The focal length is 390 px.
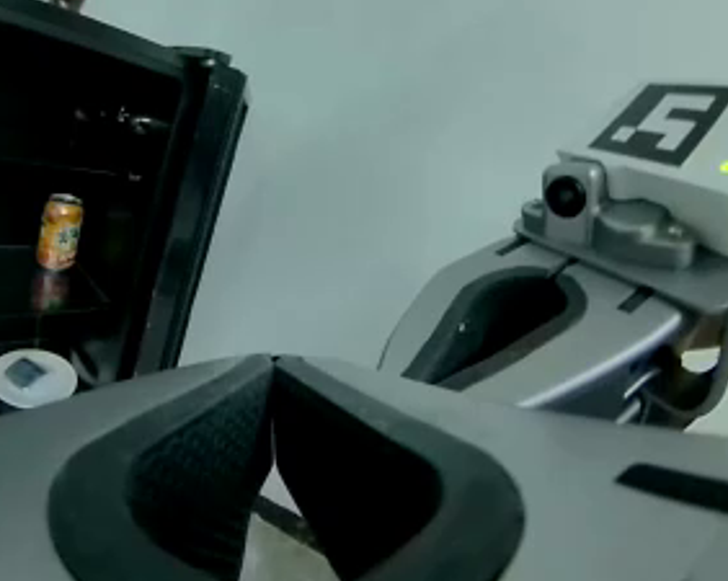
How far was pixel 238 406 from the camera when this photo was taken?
94mm

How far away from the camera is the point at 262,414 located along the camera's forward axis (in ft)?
0.350

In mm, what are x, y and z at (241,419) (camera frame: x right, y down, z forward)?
(-29, 33, 96)

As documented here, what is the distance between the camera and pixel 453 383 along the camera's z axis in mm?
129

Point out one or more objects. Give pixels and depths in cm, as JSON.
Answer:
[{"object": "dark-piece plate", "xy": [32, 375], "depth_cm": 52.1}, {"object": "orange can", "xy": [60, 233], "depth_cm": 47.1}]

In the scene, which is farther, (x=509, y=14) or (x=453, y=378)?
(x=509, y=14)

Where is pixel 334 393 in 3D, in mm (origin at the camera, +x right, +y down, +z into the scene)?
(-6, 24, 95)

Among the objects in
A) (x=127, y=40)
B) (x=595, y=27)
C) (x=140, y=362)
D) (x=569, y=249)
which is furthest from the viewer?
(x=595, y=27)

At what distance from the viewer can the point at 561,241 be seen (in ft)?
0.566

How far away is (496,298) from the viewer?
16.7cm

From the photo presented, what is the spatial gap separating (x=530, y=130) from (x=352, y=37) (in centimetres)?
39.9

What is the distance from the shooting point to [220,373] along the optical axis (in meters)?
0.097

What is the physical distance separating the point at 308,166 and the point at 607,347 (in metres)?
0.728

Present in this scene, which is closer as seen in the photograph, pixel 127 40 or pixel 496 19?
pixel 127 40

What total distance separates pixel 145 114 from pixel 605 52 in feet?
2.716

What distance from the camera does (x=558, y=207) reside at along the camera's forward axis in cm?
16.8

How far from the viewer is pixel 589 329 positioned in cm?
13.3

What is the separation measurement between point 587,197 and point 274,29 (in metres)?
0.804
